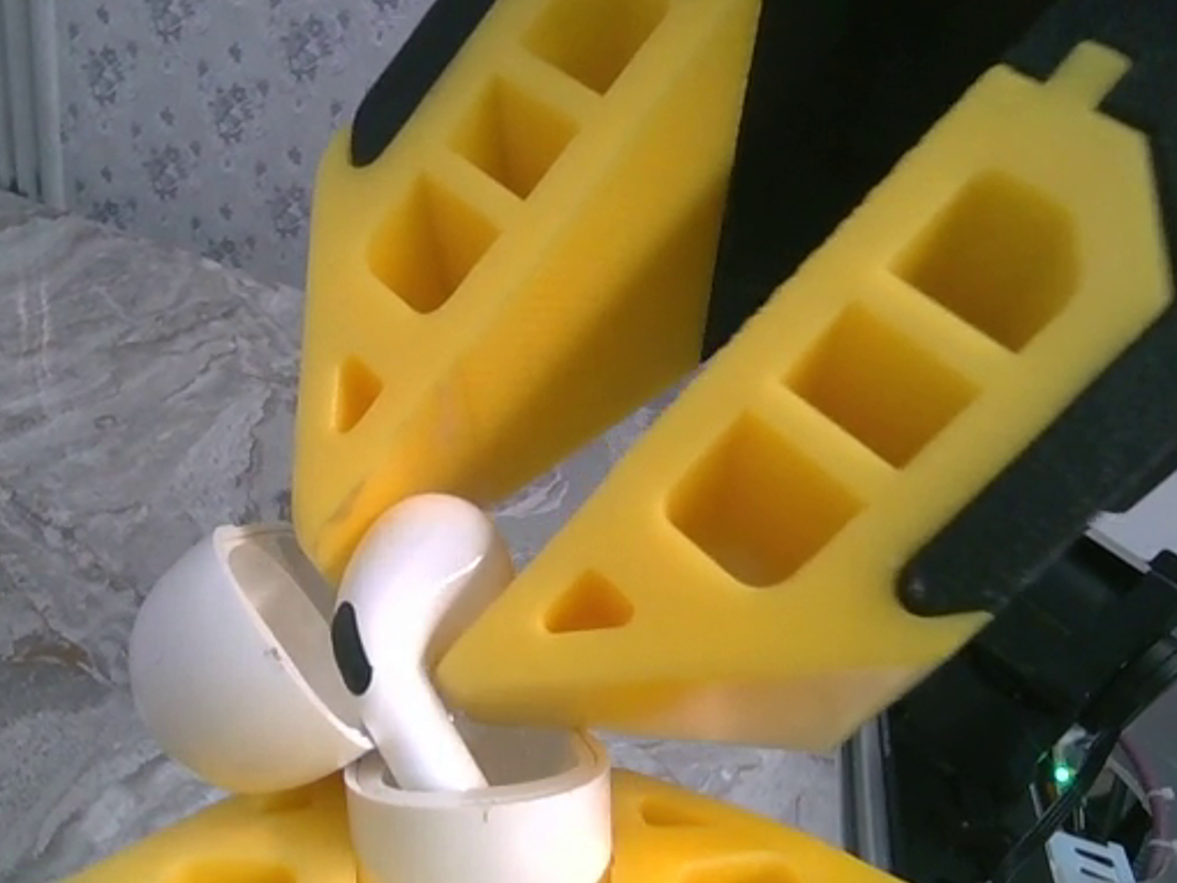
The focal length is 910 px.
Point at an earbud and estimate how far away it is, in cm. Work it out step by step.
Pixel: (428, 562)
Endpoints: (399, 783), (435, 494)
Span in the image = √((435 - 399)² + (783 - 494)²) = 291 px
True span ≈ 2.3 cm
Depth = focal length · true span / span in the image = 910 · 2.3 / 291 = 7.2 cm
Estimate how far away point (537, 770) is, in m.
0.074
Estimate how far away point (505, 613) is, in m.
0.070
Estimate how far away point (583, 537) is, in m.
0.069
